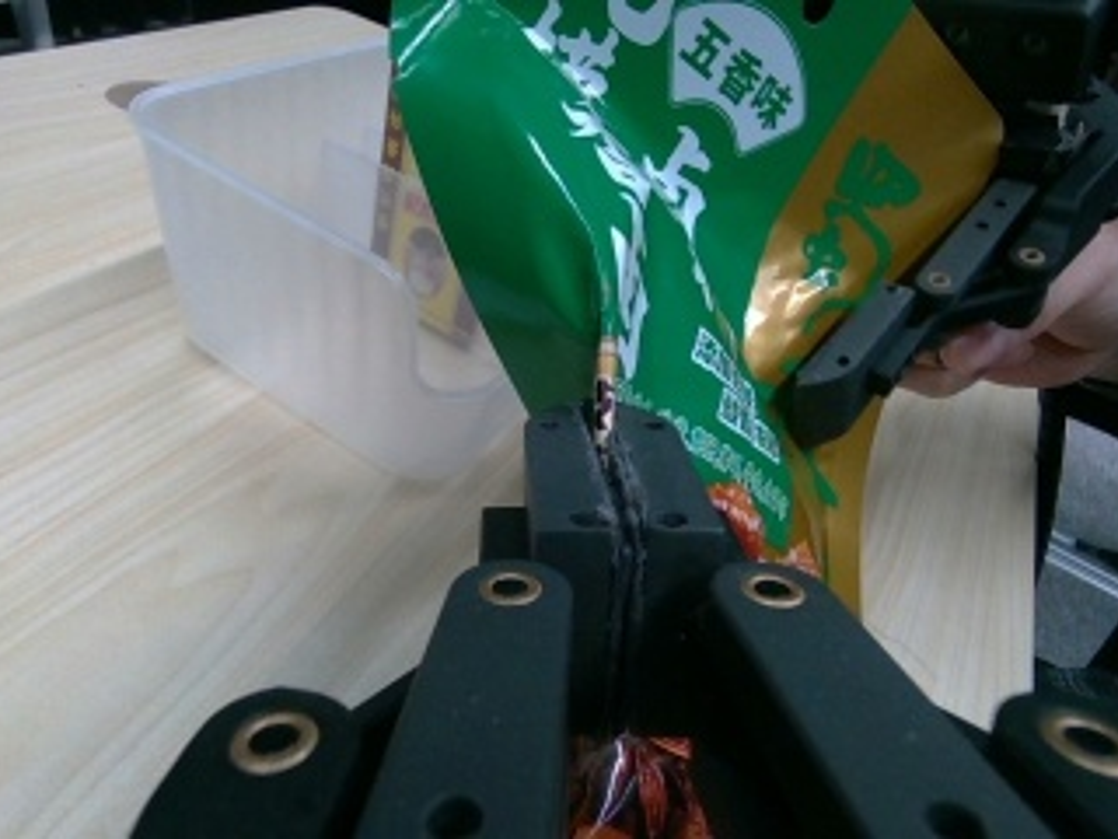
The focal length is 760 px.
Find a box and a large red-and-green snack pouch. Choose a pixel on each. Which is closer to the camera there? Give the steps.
Box: pixel (263, 134), depth ≈ 29.1 cm
Large red-and-green snack pouch: pixel (703, 162), depth ≈ 16.6 cm
Comparison: 16.6 < 29.1
Closer to the camera: large red-and-green snack pouch
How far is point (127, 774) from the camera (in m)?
0.182
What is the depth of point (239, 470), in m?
0.257
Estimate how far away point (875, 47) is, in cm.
16.2
